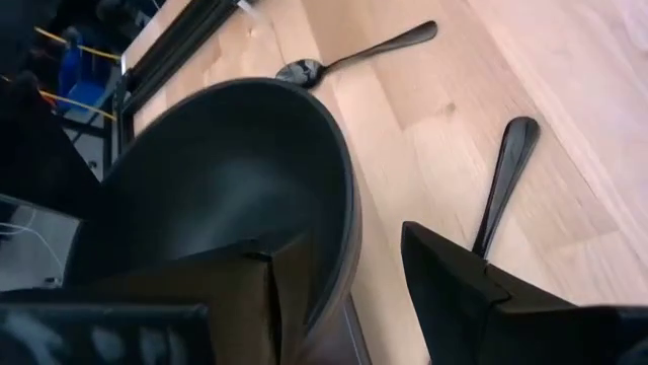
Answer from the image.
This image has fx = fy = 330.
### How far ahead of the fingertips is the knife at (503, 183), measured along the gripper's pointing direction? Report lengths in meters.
about 0.123 m

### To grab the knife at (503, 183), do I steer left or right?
right

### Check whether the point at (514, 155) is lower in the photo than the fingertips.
no

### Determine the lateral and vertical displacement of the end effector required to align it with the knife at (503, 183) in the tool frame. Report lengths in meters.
0.115 m right, 0.022 m down

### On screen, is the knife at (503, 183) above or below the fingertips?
above

